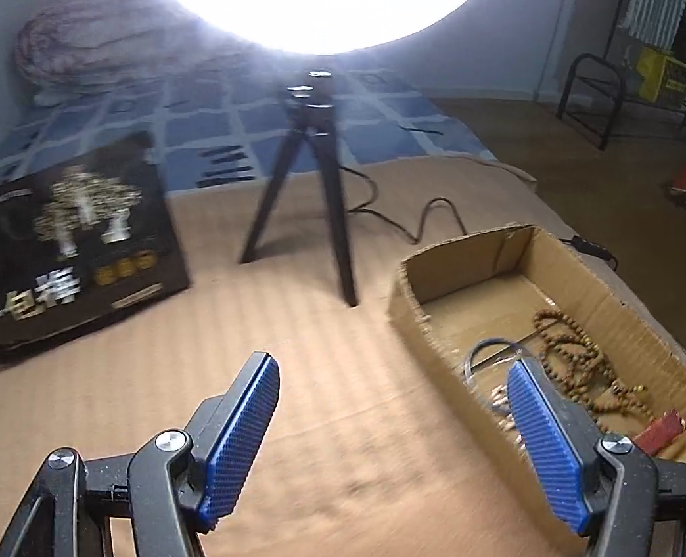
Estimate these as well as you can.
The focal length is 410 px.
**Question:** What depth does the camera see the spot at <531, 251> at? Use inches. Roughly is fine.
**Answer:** 15 inches.

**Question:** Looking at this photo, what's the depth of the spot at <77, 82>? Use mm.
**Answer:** 762 millimetres.

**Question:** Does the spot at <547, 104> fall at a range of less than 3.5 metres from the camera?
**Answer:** Yes.

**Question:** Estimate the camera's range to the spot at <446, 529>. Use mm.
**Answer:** 228 millimetres.

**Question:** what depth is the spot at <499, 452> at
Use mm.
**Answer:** 236 millimetres.

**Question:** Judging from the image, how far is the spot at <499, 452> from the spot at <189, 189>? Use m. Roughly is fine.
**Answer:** 0.48 metres.

